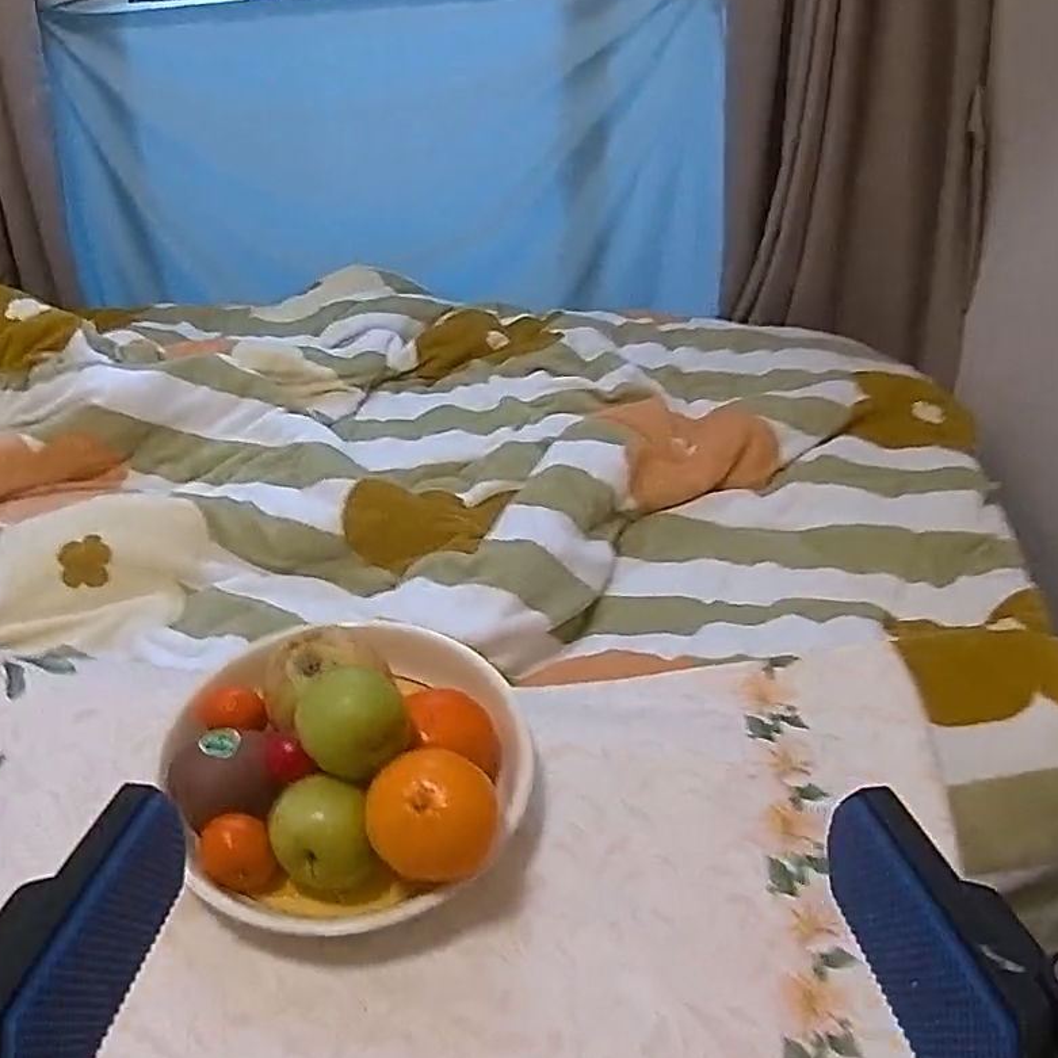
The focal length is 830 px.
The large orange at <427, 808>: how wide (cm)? Close to 5.9 centimeters.
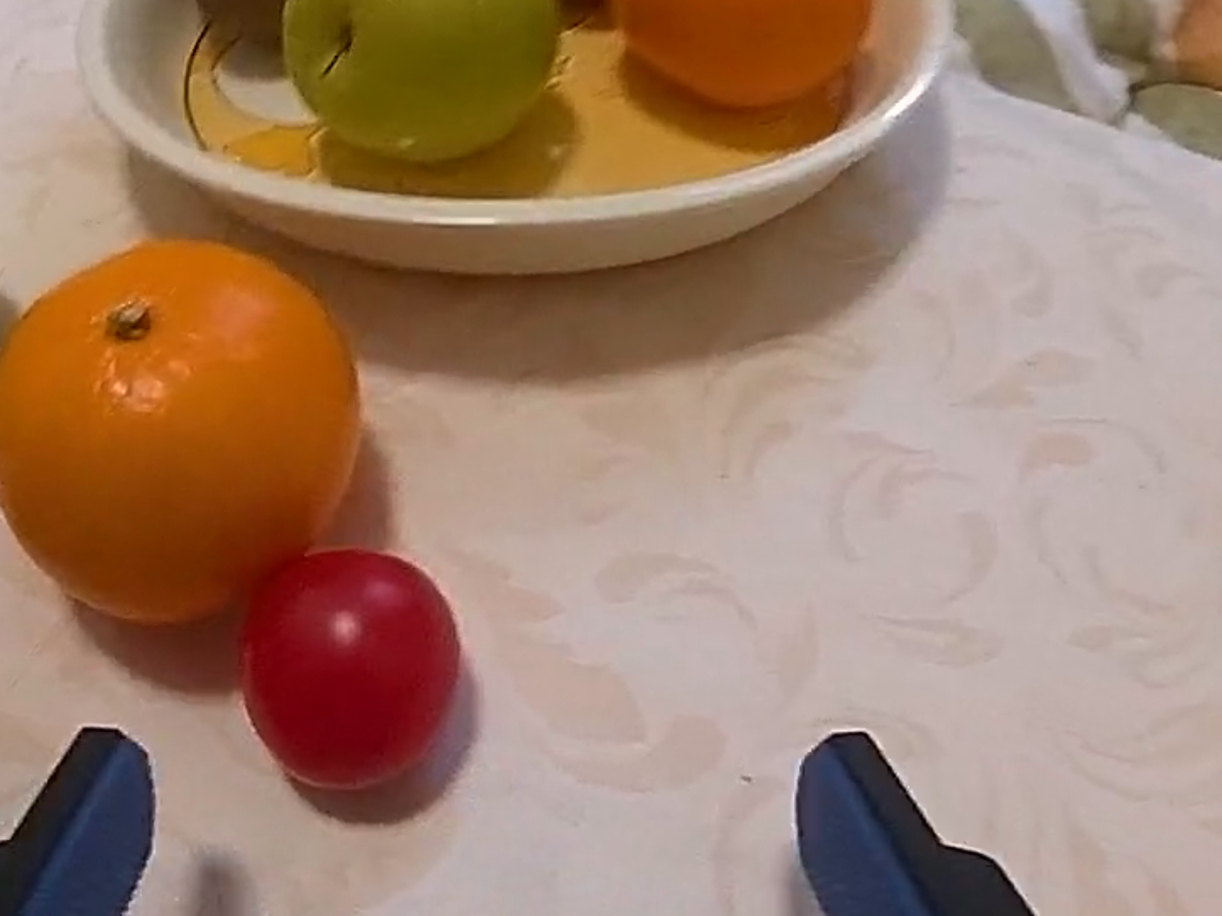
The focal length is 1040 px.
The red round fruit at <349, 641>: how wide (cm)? Close to 2.9 centimeters.
